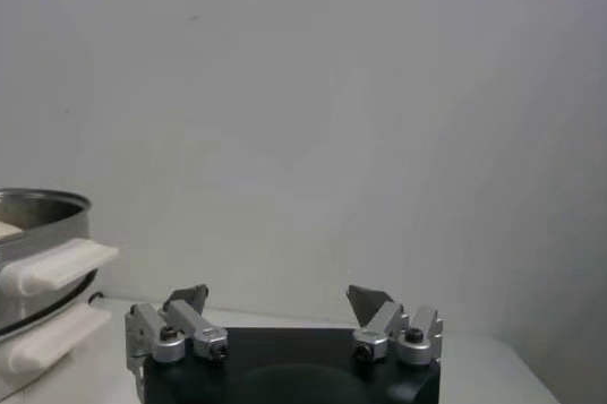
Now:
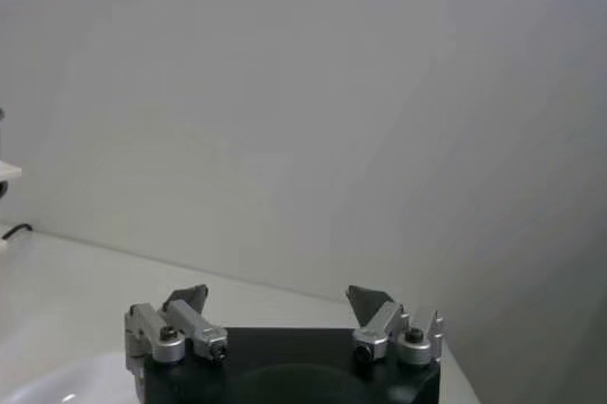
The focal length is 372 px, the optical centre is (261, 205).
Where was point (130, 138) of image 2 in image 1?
[184, 200]
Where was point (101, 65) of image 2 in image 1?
[151, 140]
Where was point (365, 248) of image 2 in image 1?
[419, 271]
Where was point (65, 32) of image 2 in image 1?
[117, 117]
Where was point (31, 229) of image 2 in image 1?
[102, 296]
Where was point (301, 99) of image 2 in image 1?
[336, 142]
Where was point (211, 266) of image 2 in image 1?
[273, 308]
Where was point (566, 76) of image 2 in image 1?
[587, 81]
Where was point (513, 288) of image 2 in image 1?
[579, 290]
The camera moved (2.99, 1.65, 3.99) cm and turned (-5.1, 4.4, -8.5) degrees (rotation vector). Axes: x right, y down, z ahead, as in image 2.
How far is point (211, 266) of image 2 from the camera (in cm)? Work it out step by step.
In image 1: (273, 308)
Lens distortion: small
With the camera's turn undone = (273, 308) rotated by (5.1, -4.4, 8.5) degrees = (232, 272)
Shift in x = 232 − 211 = 21 px
Pixels from centre = 232 − 261 = -29 px
Depth = (focal length × move right − pixels from centre × move ahead) / shift = (372 × 2.99 − (-29) × 3.99) / 21 = (1112.28 − (-115.71)) / 21 = 1227.99 / 21 = 58.5 cm
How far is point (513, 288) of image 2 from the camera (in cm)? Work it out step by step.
In image 1: (579, 290)
Lens distortion: small
With the camera's turn undone = (579, 290) rotated by (5.1, -4.4, 8.5) degrees = (515, 292)
Shift in y = 292 − 288 = 4 px, too small to triangulate
Depth by eye ≈ 51.4 cm
